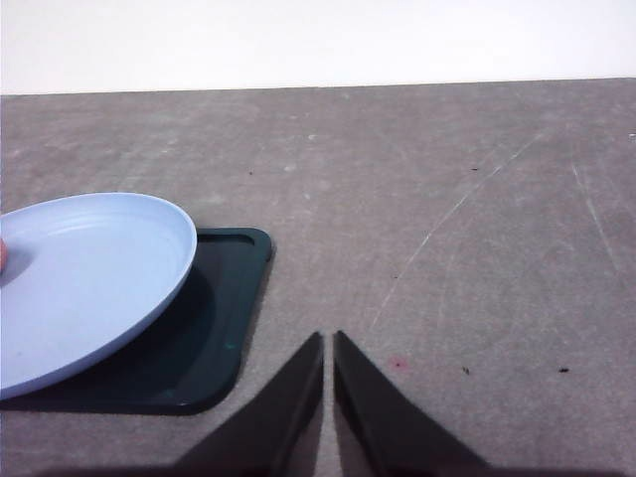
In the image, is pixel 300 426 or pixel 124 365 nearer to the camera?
pixel 300 426

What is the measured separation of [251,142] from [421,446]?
48.2 cm

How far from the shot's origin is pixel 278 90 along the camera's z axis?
2.209 feet

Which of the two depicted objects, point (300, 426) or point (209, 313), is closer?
point (300, 426)

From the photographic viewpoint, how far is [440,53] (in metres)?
0.642

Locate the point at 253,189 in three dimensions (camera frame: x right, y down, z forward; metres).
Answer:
(-0.069, -0.046, 0.429)

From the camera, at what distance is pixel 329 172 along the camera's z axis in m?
0.452

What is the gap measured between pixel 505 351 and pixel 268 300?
0.489ft

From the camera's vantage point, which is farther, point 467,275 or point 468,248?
point 468,248

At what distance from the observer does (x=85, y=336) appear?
0.887 feet

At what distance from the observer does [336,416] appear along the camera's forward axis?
0.351 feet

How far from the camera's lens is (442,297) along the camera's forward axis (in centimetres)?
29.7

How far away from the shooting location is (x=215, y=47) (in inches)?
25.51

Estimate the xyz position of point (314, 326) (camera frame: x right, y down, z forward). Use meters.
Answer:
(-0.008, 0.056, 0.280)

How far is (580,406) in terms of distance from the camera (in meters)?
0.227

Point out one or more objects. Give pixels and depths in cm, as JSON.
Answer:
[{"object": "tray", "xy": [214, 359], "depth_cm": 25.6}]

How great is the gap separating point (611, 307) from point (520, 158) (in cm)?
21.6

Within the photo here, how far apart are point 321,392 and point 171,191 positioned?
14.67 inches
